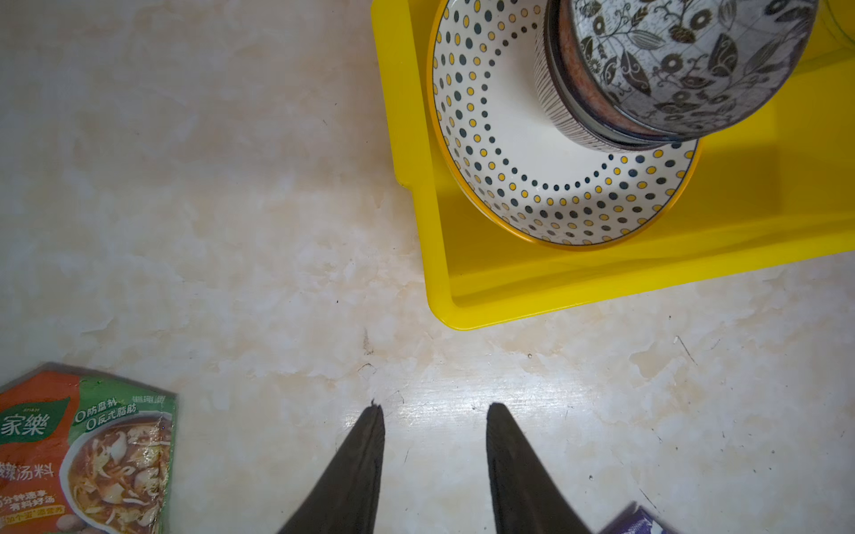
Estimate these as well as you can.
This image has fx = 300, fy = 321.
In the camera picture, the jaws need to travel toward the dotted plate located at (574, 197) by going up.
In the camera picture, the jaws need to travel toward the green-orange seasoning packet by going down.
With the gripper as reference, the dotted plate sits to the right.
With the gripper as reference, the yellow plastic bin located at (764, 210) sits to the right.
